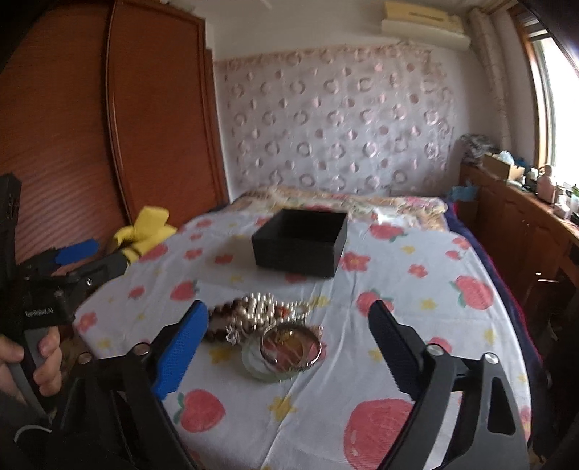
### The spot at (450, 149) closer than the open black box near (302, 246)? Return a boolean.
False

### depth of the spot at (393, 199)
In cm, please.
132.5 cm

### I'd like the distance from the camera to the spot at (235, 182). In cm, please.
244.6 cm

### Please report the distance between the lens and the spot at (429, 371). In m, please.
0.055 m

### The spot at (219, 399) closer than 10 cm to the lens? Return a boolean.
False

